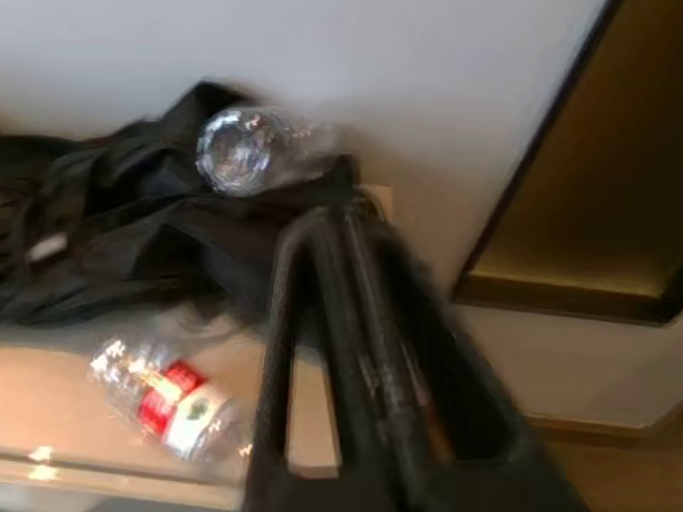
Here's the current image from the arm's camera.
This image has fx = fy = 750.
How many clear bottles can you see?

Two bottles

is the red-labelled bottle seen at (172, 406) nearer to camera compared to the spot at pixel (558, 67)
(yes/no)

yes

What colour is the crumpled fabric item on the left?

Black

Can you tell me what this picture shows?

A dark gripper reaches over a light brown surface where clear plastic bottles lie on and beside a crumpled black fabric item, with a pale wall behind.

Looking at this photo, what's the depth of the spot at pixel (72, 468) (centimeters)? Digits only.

58.2

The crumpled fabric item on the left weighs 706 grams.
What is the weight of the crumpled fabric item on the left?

It weighs 706 grams.

